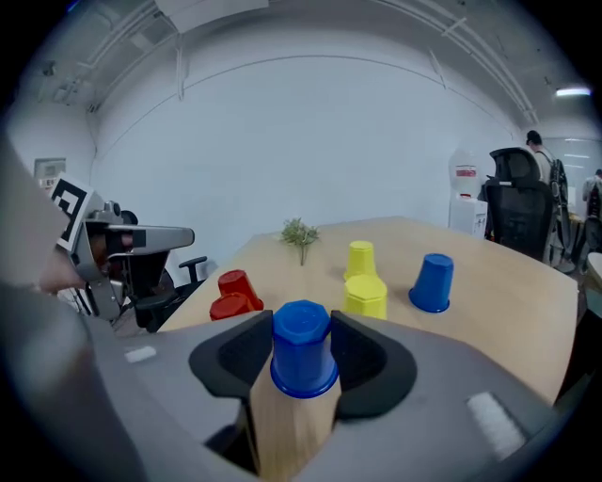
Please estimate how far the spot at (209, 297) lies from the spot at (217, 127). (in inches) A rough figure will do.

around 45 in

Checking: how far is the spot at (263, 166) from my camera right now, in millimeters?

around 891 mm

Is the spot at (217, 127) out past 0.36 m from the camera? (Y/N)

Y

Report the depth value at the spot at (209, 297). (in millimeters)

around 291 mm

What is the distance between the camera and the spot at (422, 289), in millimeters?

around 174 mm

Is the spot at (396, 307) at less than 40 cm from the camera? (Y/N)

Y

